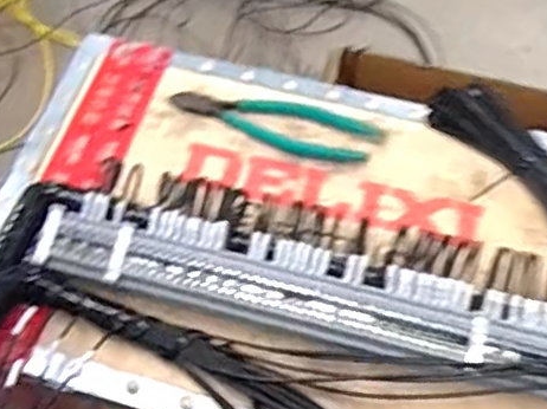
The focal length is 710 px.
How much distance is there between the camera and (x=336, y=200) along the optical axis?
58.5 centimetres

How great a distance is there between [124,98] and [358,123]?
20.7 cm

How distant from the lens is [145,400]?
0.486 m

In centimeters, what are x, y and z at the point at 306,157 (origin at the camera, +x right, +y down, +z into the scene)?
(2.6, -3.9, 60.5)

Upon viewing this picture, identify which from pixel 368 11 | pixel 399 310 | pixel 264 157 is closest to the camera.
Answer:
pixel 399 310

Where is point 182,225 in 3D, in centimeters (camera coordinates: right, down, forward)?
(-6.7, 1.5, 51.9)

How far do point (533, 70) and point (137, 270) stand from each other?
965mm

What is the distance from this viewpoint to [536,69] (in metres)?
1.254

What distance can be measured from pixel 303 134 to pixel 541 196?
19.8cm

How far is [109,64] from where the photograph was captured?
0.651 meters

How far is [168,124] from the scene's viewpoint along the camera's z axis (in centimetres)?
61.5

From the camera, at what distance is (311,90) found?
2.150 ft

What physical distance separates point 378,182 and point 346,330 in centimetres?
15.9

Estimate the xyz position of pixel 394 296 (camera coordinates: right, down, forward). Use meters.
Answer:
(0.083, 0.064, 0.497)

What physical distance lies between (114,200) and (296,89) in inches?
8.57

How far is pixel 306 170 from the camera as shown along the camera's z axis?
1.958 ft

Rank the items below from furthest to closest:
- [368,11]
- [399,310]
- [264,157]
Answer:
[368,11]
[264,157]
[399,310]

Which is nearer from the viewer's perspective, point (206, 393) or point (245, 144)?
point (206, 393)

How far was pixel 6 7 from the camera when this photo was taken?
1.229 meters

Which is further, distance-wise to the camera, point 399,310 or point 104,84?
point 104,84

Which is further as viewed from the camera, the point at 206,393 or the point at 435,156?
the point at 435,156

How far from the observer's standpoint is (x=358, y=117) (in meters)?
0.631

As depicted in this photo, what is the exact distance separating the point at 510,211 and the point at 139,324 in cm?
31.0
